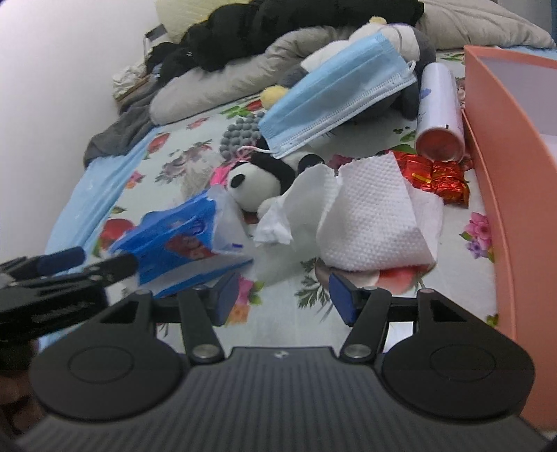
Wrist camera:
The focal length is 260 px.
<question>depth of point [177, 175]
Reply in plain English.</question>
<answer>Maybe 423 mm.</answer>
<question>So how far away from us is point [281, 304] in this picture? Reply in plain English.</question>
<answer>It's roughly 222 mm from the lens.</answer>
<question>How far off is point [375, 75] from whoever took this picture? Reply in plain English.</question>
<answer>Estimated at 220 mm.</answer>
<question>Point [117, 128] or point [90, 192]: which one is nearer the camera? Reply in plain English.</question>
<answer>Point [90, 192] sits closer.</answer>
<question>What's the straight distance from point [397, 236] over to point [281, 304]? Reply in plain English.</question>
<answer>About 115 mm, straight-line.</answer>
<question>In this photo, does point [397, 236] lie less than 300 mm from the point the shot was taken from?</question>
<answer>Yep.</answer>
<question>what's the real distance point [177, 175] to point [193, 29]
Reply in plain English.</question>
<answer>Close to 425 mm.</answer>
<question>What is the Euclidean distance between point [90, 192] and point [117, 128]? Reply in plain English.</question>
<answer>Roughly 273 mm.</answer>
